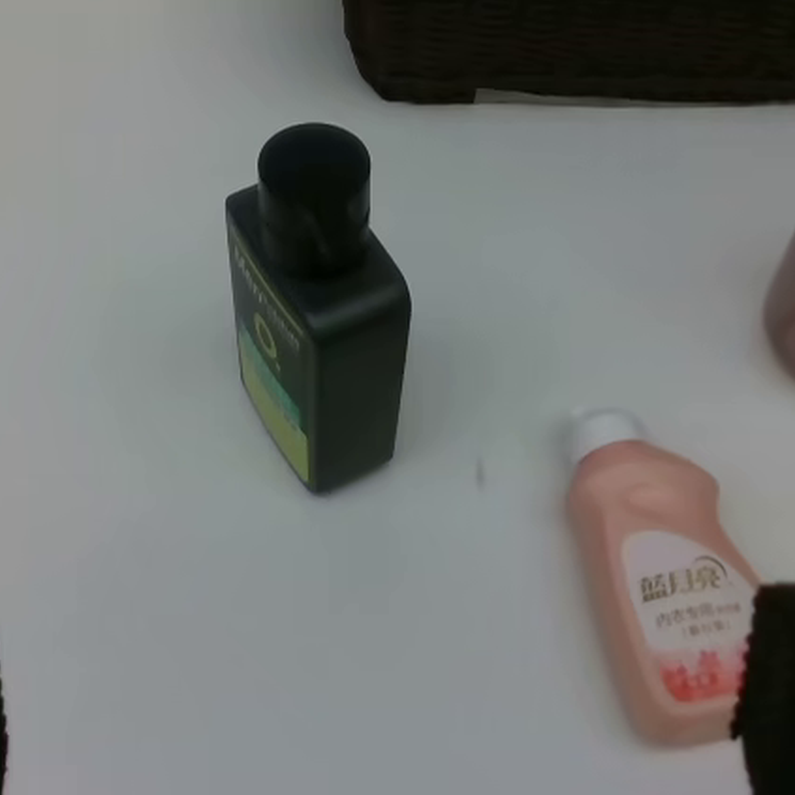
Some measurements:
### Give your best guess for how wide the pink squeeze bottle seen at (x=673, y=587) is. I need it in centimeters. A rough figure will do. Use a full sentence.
For the pink squeeze bottle seen at (x=673, y=587), the width is 5 centimeters.

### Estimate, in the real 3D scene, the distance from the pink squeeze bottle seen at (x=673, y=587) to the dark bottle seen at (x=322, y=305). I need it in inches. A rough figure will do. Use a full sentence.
The actual distance between the pink squeeze bottle seen at (x=673, y=587) and the dark bottle seen at (x=322, y=305) is close to 6 inches.

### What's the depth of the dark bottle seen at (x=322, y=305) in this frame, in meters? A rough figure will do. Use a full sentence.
From the lens, the dark bottle seen at (x=322, y=305) is about 0.34 meters away.

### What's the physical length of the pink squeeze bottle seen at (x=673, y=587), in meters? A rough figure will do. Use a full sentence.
Judging from the image, the pink squeeze bottle seen at (x=673, y=587) is about 0.11 meters long.

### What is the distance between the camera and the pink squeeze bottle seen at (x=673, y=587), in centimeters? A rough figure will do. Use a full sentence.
The distance between the lens and the pink squeeze bottle seen at (x=673, y=587) is 37 centimeters.

